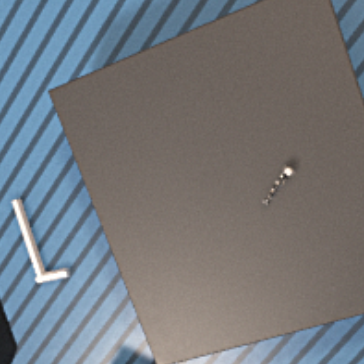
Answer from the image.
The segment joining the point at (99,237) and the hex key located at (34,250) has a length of 3.6 cm.
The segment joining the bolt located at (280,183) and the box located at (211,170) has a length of 3.0 cm.
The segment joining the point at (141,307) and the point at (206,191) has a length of 6.3 cm.
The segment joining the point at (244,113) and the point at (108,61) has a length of 8.7 cm.
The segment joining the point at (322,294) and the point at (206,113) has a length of 9.0 cm.
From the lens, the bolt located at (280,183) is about 24.1 cm away.
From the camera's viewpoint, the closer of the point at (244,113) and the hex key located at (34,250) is the point at (244,113).
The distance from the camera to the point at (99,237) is 31.5 cm.
